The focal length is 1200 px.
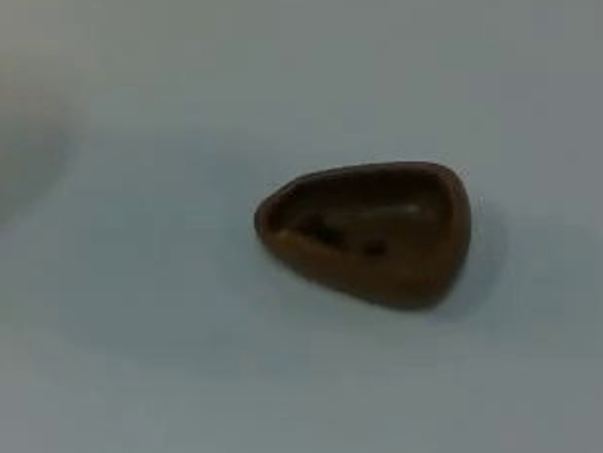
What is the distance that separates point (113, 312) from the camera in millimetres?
519

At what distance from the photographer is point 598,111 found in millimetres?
598

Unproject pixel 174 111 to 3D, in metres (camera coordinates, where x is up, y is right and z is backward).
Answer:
(0.059, -0.065, -0.615)

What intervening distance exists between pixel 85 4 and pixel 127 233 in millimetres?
188

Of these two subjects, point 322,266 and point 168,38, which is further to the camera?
point 168,38

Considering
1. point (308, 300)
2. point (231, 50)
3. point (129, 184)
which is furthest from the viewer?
point (231, 50)

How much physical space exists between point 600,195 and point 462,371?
4.80 inches

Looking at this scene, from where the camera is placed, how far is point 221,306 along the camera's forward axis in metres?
0.518

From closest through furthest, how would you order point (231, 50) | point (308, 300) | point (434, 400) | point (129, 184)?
1. point (434, 400)
2. point (308, 300)
3. point (129, 184)
4. point (231, 50)

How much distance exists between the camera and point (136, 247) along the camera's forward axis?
1.794 feet

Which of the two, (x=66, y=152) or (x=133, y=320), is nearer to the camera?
(x=133, y=320)

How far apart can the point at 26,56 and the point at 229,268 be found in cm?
20.0

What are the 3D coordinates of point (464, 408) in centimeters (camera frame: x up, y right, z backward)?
(-7.2, 6.4, -47.3)

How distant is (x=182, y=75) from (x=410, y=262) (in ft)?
0.623

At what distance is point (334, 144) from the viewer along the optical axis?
591mm

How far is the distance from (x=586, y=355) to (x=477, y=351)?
0.140ft

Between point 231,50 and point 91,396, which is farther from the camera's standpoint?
point 231,50

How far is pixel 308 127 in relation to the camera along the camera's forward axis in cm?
60.1

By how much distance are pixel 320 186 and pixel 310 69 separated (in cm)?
11.4

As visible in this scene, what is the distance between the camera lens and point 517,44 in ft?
2.097

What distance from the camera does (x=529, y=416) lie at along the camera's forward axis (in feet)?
1.541

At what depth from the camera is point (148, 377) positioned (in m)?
0.492

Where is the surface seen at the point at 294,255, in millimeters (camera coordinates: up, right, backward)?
(-12, -3, -518)
